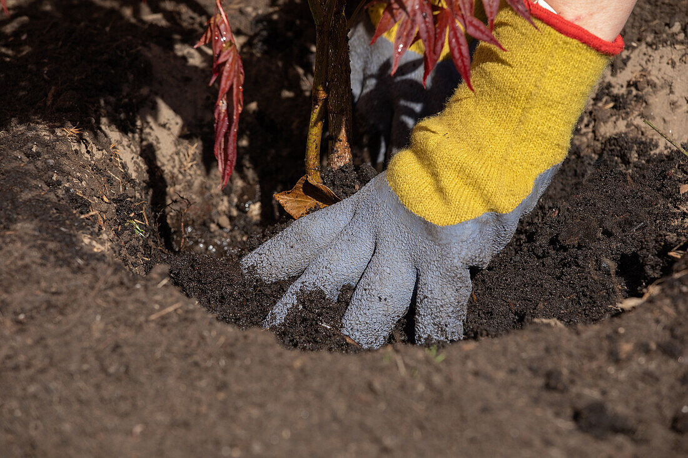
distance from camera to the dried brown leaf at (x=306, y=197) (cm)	33.6
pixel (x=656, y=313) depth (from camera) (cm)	22.5
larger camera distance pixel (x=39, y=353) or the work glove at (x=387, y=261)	work glove at (x=387, y=261)
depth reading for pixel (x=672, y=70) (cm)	35.6
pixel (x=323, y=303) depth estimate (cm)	29.3
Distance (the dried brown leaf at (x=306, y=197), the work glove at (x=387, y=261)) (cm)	7.9
